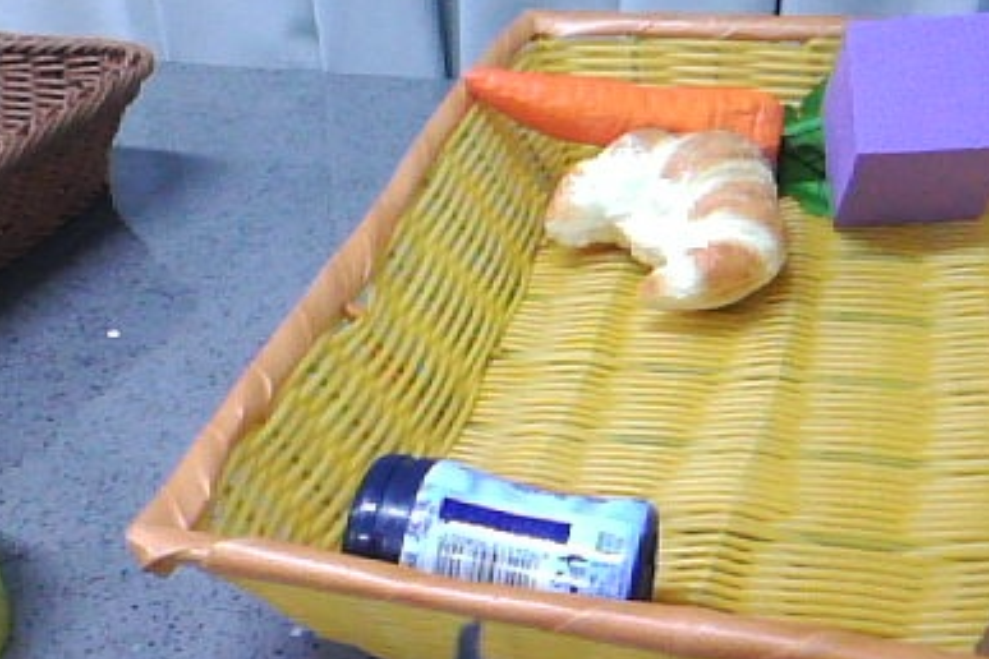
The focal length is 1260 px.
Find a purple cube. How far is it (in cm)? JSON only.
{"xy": [923, 126], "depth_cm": 48.0}
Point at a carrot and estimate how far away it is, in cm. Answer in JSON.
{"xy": [581, 108], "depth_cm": 52.6}
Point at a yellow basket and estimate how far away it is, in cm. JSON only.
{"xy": [849, 435], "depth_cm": 42.3}
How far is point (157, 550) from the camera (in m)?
0.306
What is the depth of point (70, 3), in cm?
85.4
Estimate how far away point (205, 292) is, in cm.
56.1
